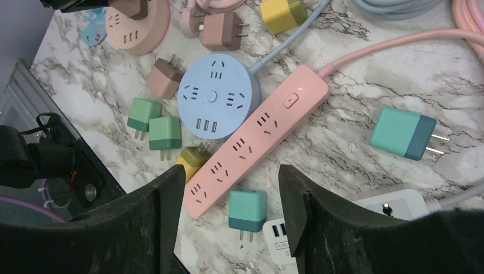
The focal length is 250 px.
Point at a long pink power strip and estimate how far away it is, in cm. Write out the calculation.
Location: (257, 140)
Endpoints: (187, 209), (318, 76)
Span in pixels = sqrt((318 - 187)^2 + (209 - 76)^2) = 187 px
Actual span ≈ 22.7 cm
Depth = focal length * actual span / span in pixels = 250 * 22.7 / 187 = 30.3 cm
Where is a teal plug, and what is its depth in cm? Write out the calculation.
Location: (247, 210)
Endpoints: (229, 215), (265, 215)
Span in pixels = 265 - 229 = 36 px
Actual span ≈ 4.4 cm
Depth = focal length * actual span / span in pixels = 250 * 4.4 / 36 = 30.6 cm
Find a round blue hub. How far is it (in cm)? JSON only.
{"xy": [216, 97], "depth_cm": 30.6}
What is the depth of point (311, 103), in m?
0.260
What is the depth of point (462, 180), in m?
0.228
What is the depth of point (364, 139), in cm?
26.4
